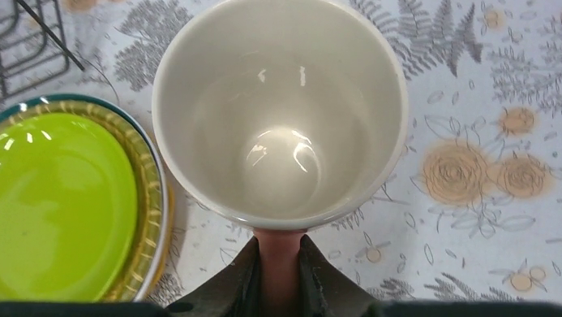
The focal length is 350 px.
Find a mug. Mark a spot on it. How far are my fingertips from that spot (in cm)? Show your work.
Where the fingertips would meet: at (280, 242), depth ≈ 14.9 cm
Mug: at (280, 97), depth ≈ 14.9 cm
Ahead = object depth - fingertip depth = 14.9 - 14.9 = 0.0 cm
Right of the fingertips ≈ 0.0 cm
Down from the fingertips ≈ -6.1 cm
Total distance = √(ahead² + right² + down²) = √(0.0² + 0.0² + (-6.1)²) = 6.1 cm
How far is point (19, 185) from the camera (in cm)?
25.0
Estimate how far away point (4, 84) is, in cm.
32.1
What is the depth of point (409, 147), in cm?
24.3
